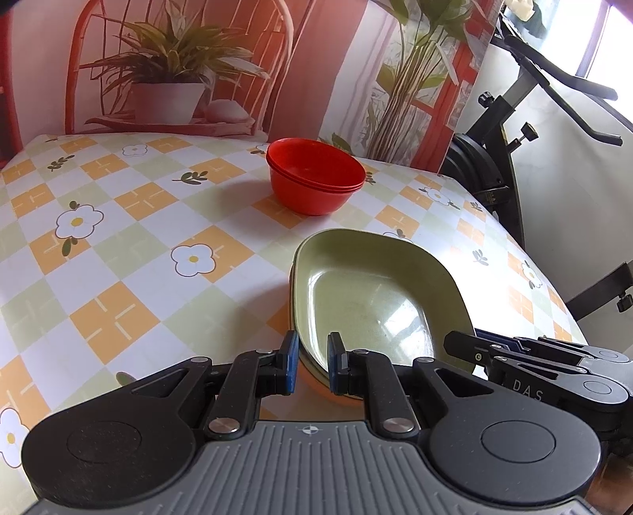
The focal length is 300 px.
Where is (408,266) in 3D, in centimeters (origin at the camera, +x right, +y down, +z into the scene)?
(8.6, -0.2, 25.1)

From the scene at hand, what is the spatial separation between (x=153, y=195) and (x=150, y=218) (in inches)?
1.75

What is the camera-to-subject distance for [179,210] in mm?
292

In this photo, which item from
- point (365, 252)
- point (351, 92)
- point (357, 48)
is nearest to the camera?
point (365, 252)

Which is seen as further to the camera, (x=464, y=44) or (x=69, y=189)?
(x=464, y=44)

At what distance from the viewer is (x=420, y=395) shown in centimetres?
8.2

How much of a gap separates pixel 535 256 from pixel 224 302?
1127mm

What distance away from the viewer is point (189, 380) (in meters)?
0.08

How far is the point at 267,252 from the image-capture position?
0.941 ft

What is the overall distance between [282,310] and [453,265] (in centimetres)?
25.2

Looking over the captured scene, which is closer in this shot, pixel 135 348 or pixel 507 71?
pixel 135 348

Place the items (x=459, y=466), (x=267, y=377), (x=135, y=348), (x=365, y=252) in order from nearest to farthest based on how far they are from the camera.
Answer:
(x=459, y=466)
(x=267, y=377)
(x=135, y=348)
(x=365, y=252)

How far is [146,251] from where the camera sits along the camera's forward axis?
0.24 m

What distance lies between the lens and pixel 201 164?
36.9 centimetres

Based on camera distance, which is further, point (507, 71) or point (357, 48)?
point (507, 71)

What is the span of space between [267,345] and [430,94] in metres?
0.72

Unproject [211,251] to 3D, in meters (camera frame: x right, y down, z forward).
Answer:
(-0.092, -0.015, 0.266)

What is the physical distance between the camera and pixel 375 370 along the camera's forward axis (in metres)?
0.09

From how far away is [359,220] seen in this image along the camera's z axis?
1.230 ft

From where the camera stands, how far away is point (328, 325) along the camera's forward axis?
203 millimetres

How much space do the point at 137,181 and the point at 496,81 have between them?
50.27 inches

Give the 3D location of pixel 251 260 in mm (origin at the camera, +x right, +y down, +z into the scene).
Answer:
(-55, -7, 274)

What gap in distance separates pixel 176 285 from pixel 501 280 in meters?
0.43
